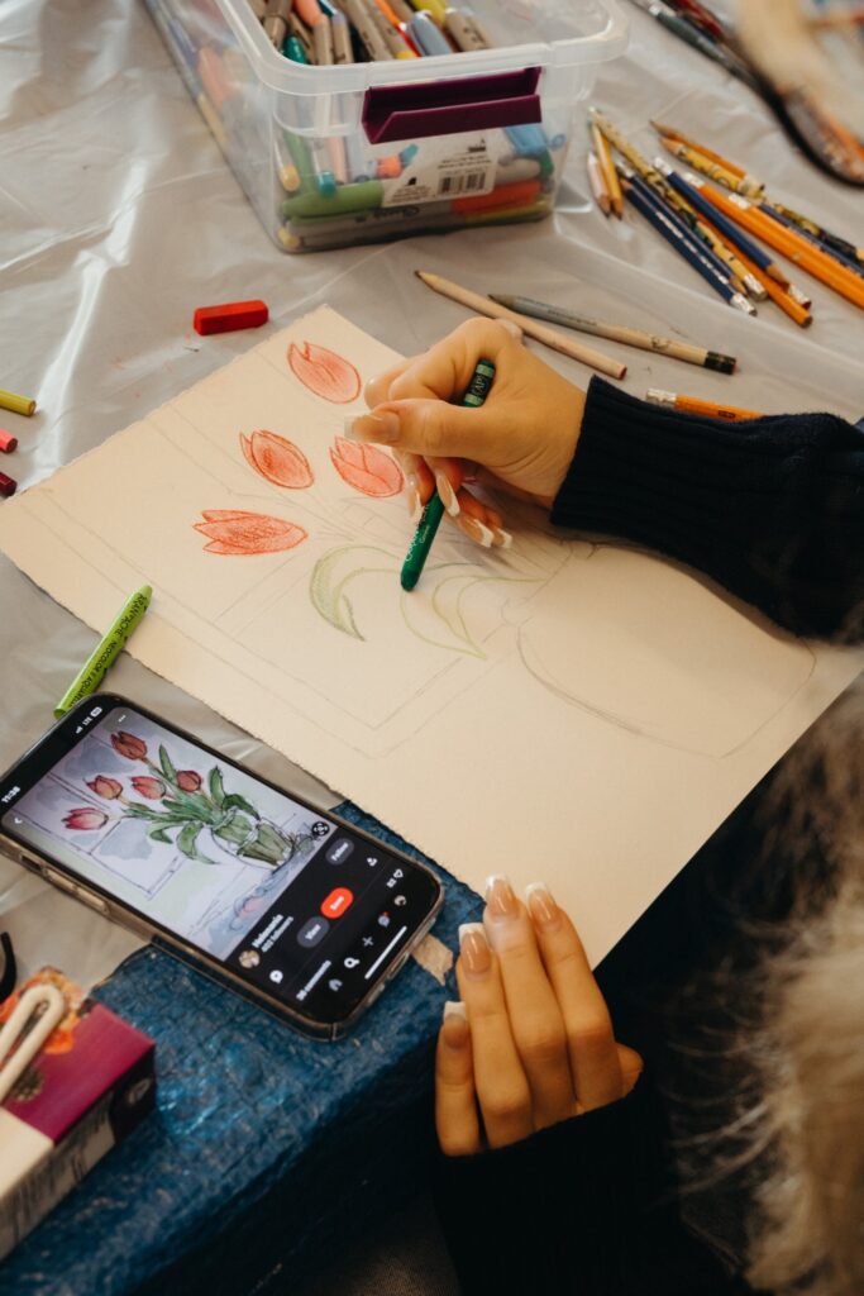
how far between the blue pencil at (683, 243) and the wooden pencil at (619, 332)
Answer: roughly 10.4 cm
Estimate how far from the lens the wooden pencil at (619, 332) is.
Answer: roughly 97.3 cm
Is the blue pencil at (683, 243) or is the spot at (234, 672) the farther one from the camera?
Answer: the blue pencil at (683, 243)
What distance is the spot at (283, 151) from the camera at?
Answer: roughly 95.0 cm
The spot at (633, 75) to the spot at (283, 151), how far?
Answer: roughly 32.0 cm
